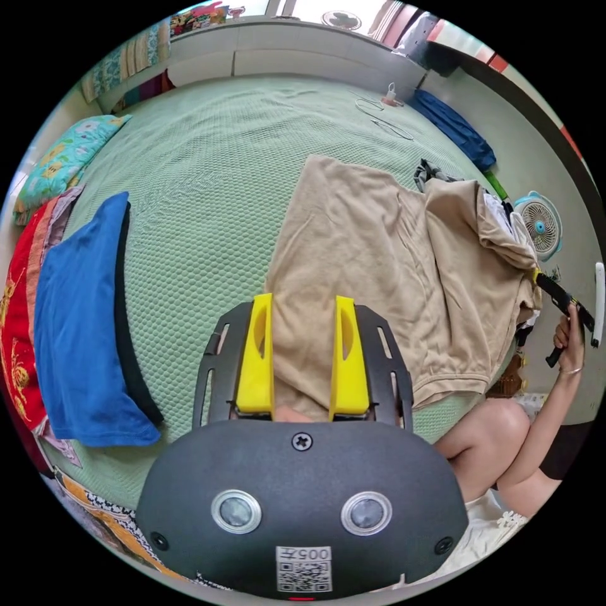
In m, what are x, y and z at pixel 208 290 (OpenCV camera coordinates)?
(-0.112, -0.019, 0.187)

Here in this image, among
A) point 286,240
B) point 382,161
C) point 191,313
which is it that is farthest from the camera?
point 382,161

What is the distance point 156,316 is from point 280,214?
0.681 feet

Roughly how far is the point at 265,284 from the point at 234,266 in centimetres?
4.6

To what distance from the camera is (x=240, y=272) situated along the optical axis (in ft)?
0.649

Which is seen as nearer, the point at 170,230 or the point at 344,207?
the point at 170,230

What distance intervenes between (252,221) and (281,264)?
0.075 metres

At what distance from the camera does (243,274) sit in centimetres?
19.8

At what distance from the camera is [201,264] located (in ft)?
0.622

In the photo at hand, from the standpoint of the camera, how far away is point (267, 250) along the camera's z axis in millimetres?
208

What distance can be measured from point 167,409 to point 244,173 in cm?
35.2

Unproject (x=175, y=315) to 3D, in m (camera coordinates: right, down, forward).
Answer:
(-0.152, 0.009, 0.174)

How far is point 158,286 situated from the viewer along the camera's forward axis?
6.88 inches

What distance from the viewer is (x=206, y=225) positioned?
0.199 m

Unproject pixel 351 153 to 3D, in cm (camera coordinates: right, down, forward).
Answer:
(9.9, -32.5, 28.4)

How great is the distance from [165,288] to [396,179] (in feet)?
1.510

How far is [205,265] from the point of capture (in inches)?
7.51

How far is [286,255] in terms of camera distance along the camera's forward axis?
20.8 centimetres

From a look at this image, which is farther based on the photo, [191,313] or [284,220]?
[284,220]

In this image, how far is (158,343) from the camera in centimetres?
16.5

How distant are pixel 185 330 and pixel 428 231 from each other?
40.0cm

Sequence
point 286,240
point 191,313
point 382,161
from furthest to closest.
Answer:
point 382,161 → point 286,240 → point 191,313
